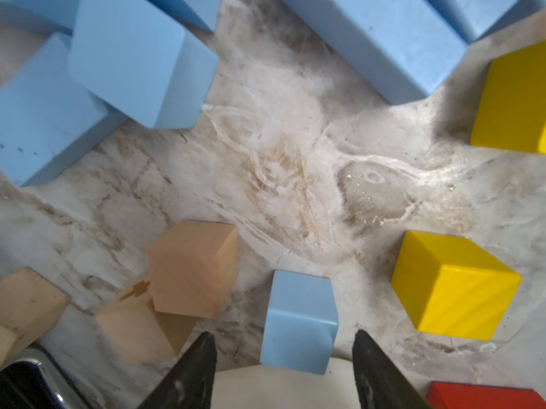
### The gripper should point straight at the blue block seen at (300, 330). How far must it move in each in-plane direction, in m?
right by 0.006 m and up by 0.007 m

### Which is the closer one to the gripper tips, the yellow cube seen at (455, 287) or the red block seen at (448, 395)?
A) the yellow cube B) the red block
A

